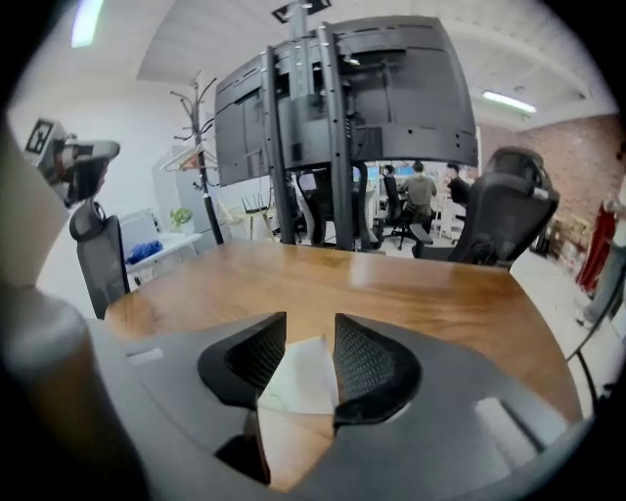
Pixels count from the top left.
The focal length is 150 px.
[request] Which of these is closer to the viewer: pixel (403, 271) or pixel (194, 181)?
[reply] Looking at pixel (403, 271) and pixel (194, 181), the camera sits closer to pixel (403, 271).
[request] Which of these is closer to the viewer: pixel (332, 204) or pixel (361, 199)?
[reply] Looking at pixel (332, 204) and pixel (361, 199), the camera sits closer to pixel (361, 199).
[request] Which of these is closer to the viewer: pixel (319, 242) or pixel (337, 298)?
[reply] Looking at pixel (319, 242) and pixel (337, 298), the camera sits closer to pixel (337, 298).
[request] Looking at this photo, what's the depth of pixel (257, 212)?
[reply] The estimated depth of pixel (257, 212) from the camera is 1753 millimetres.
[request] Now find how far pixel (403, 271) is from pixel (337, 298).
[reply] The estimated distance from pixel (403, 271) to pixel (337, 298) is 164 millimetres.
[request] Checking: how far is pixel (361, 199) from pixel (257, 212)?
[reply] The segment joining pixel (361, 199) and pixel (257, 212) has a length of 1343 millimetres.
